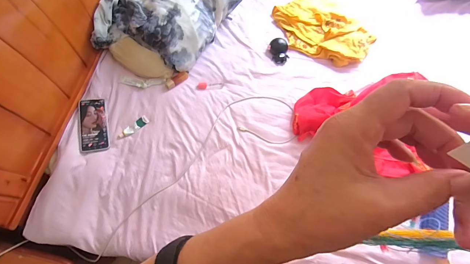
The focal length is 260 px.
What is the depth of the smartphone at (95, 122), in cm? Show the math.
Edges: (90, 99), (95, 152)
Actual size across the view: about 15.6 cm
Size in pixels = sqrt((95 - 90)^2 + (152 - 99)^2) = 53 px
Depth = focal length * actual size / size in pixels = 260 * 15.6 / 53 = 76.5 cm
